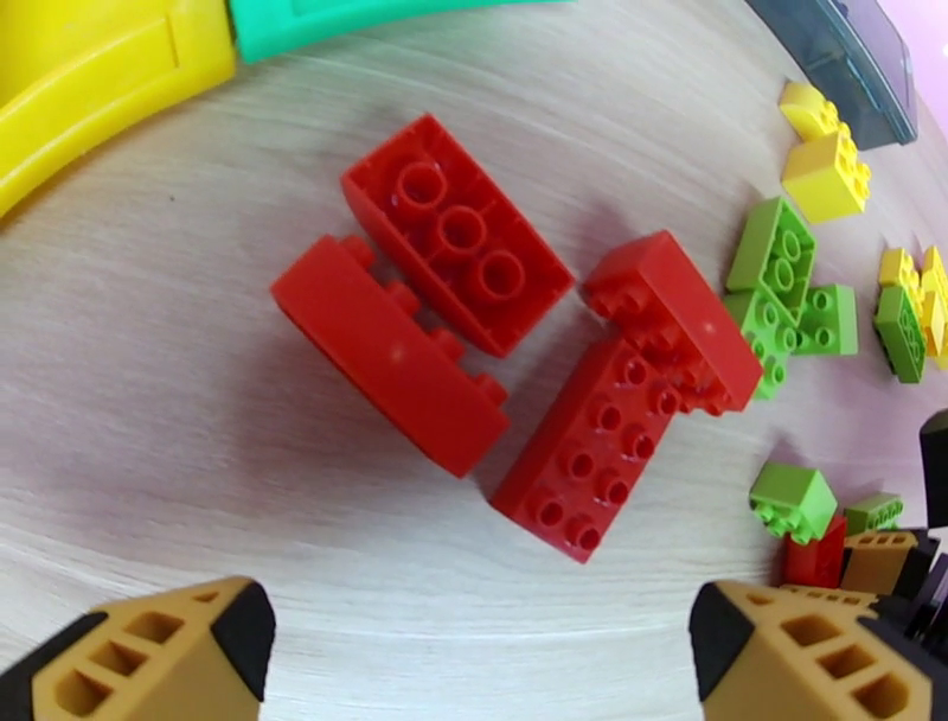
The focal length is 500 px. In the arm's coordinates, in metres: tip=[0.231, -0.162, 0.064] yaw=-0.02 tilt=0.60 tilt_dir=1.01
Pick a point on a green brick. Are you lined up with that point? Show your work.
Green brick: pixel (794, 502)
Going straight down, the gripper lands at: (420, 533)
Offset right in the image ~ 0.146 m
Offset up in the image ~ -0.004 m
Image right, in the arm's axes = (cos(yaw), sin(yaw)) = (cos(-0.02), sin(-0.02)) = (1.000, -0.020)
Image up, in the arm's axes = (-sin(yaw), cos(yaw)) = (0.020, 1.000)
Move = offset right * image right + offset up * image up = 0.146 * (1.000, -0.020) + (-0.004) * (0.020, 1.000) = (0.146, -0.007) m
Goal = tip + move = (0.231, -0.162) + (0.146, -0.007) = (0.377, -0.169) m
Distance to move = sqrt(0.146**2 + (-0.007)**2) = 0.146 m
Lined up (within 0.02 m)? 0.146 >= 0.02, so no
